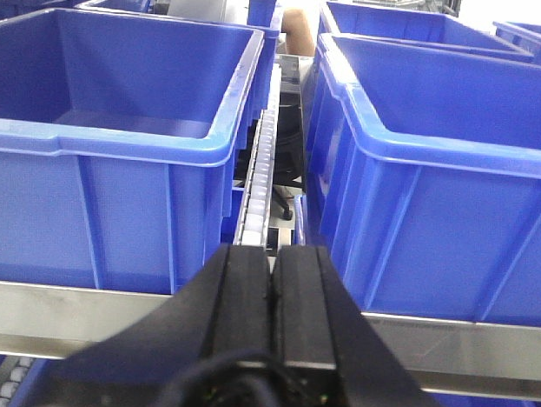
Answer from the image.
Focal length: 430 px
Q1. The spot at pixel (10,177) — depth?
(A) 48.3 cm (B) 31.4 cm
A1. (B) 31.4 cm

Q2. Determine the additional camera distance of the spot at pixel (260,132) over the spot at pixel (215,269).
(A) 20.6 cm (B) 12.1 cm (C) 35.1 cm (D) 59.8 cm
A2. (D) 59.8 cm

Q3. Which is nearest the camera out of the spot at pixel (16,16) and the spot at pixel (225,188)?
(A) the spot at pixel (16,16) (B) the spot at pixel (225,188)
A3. (B) the spot at pixel (225,188)

